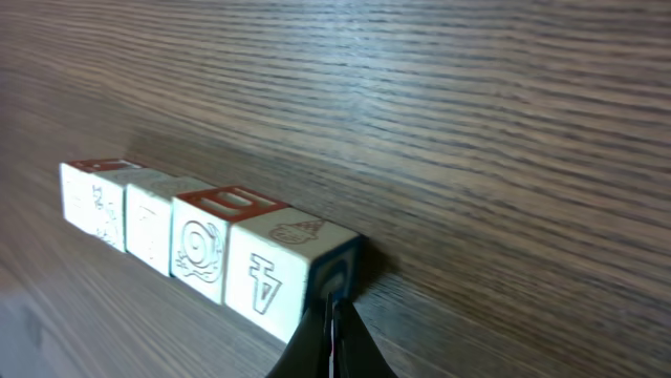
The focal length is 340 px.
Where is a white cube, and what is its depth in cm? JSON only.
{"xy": [291, 250], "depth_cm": 9.3}
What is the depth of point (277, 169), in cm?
13.0
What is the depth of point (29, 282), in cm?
31.1
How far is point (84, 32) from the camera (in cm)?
19.3
